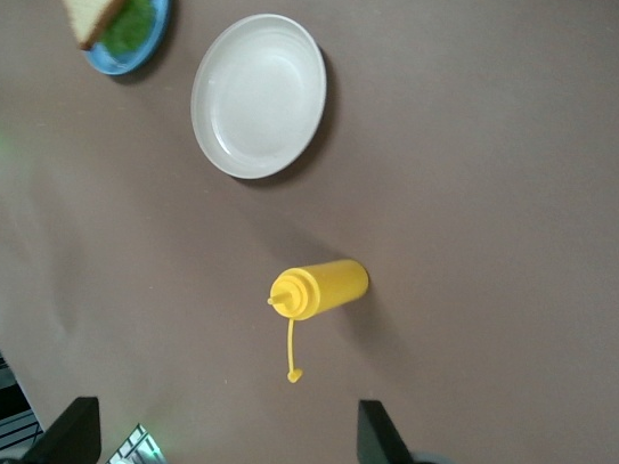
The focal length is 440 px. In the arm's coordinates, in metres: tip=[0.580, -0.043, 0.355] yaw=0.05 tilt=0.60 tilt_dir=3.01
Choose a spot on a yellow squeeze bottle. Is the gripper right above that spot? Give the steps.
Yellow squeeze bottle: pixel (306, 292)
Spot straight below the gripper: (438, 299)
Offset right in the picture ≈ -0.079 m
Offset up in the picture ≈ 0.019 m
Picture right, in the arm's axes = (cos(yaw), sin(yaw)) = (cos(0.05), sin(0.05)) = (0.999, 0.050)
Picture up, in the arm's axes = (-sin(yaw), cos(yaw)) = (-0.050, 0.999)
Move = offset right * picture right + offset up * picture up = -0.079 * (0.999, 0.050) + 0.019 * (-0.050, 0.999) = (-0.080, 0.015) m
New position = tip + move = (0.580, -0.043) + (-0.080, 0.015) = (0.500, -0.028) m
Length of the move = sqrt((-0.080)^2 + 0.015^2) = 0.081 m
Lined up (within 0.02 m)? 0.081 >= 0.02, so no
